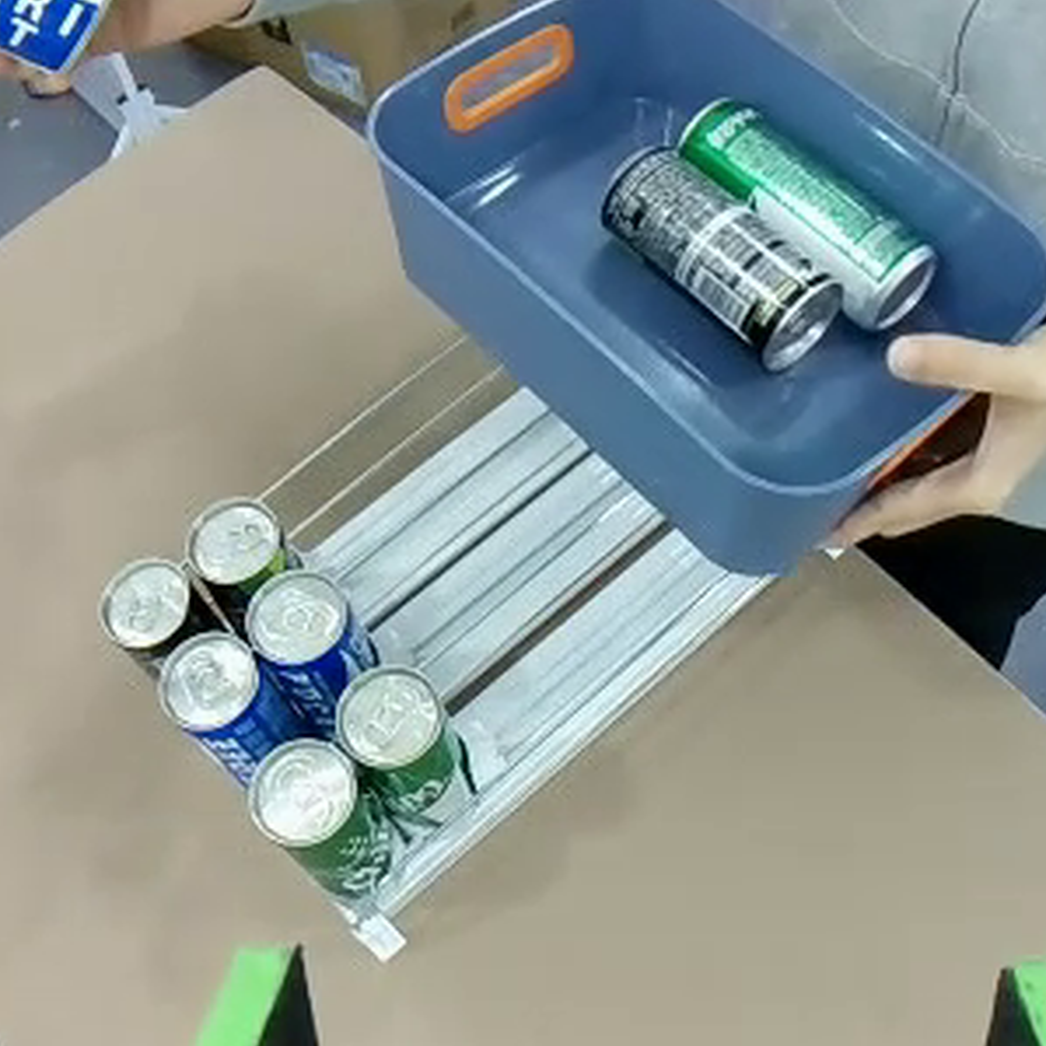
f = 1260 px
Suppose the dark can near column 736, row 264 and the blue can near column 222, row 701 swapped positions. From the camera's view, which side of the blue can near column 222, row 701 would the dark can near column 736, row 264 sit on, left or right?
Left
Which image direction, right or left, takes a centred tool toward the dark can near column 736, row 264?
Right
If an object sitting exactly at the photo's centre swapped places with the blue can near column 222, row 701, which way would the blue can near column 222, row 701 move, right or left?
Right
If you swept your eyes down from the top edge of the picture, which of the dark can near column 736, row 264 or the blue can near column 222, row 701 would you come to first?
The dark can
